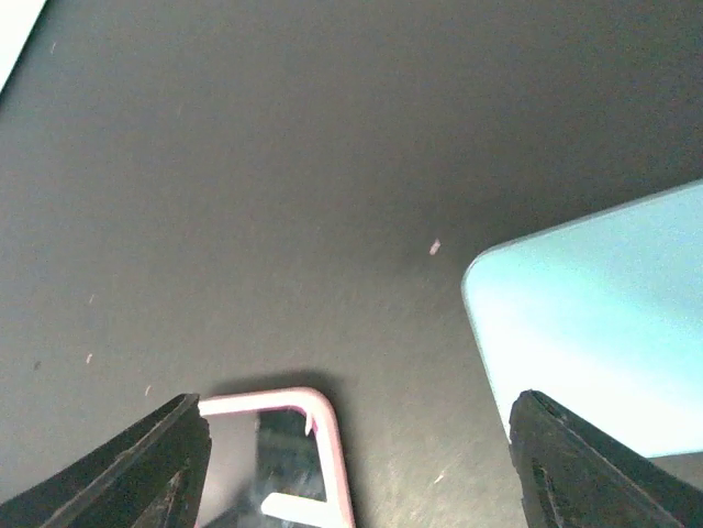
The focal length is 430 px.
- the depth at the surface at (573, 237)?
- 13.3 centimetres.
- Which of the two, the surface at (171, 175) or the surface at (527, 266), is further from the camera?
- The surface at (171, 175).
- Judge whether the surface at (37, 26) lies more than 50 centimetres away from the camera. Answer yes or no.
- No.
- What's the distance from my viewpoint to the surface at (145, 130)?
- 22.2 centimetres.
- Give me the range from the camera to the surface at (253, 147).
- 19.3 centimetres.
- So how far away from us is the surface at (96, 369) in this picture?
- 23.4 centimetres.
